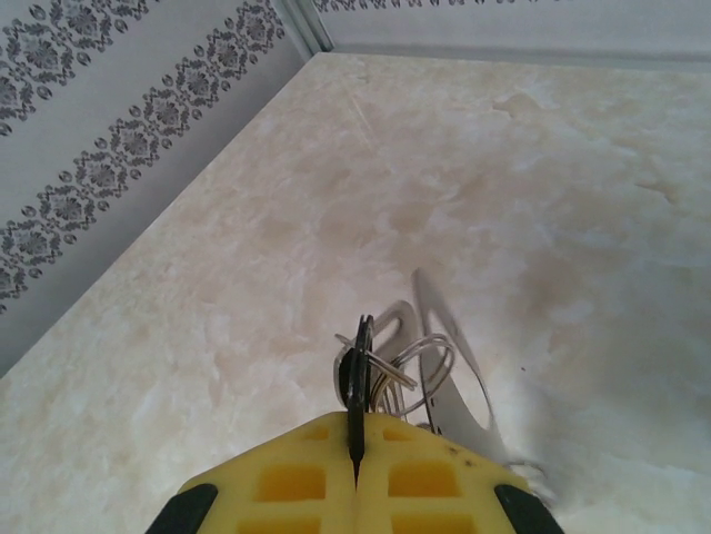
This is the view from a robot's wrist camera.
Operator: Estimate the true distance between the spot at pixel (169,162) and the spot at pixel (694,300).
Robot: Somewhere around 612 mm.
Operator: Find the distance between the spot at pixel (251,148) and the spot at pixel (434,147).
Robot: 270 mm
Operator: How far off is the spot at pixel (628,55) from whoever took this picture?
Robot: Approximately 381 mm.
